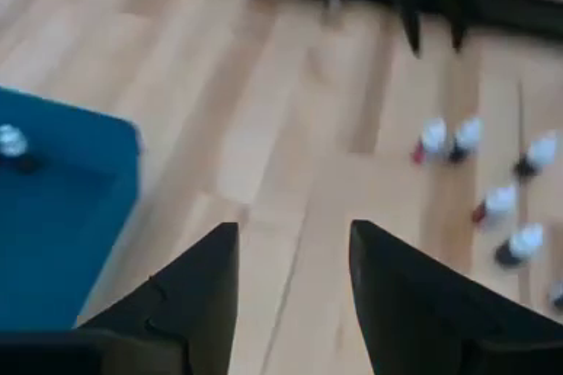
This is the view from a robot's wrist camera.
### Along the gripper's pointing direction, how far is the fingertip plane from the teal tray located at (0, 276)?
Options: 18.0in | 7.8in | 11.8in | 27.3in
7.8in

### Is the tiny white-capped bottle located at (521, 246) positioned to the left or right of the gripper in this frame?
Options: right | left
right

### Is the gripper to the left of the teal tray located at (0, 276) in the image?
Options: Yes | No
No

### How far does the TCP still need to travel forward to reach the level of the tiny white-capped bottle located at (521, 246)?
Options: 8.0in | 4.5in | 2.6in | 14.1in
8.0in

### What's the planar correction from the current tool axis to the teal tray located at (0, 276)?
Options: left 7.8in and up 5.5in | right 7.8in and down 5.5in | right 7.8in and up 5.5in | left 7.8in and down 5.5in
left 7.8in and down 5.5in

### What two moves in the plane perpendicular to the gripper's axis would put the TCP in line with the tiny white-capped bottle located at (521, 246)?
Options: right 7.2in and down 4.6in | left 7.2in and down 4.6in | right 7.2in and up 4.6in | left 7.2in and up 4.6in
right 7.2in and down 4.6in

